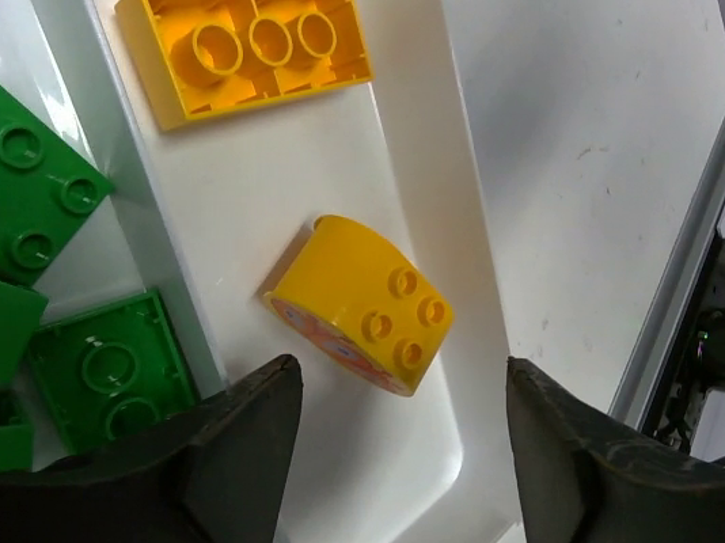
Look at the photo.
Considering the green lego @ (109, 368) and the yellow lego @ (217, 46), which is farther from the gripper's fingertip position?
The yellow lego.
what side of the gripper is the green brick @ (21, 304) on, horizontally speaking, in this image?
Left.
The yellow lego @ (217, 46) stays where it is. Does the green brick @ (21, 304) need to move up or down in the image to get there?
Up.
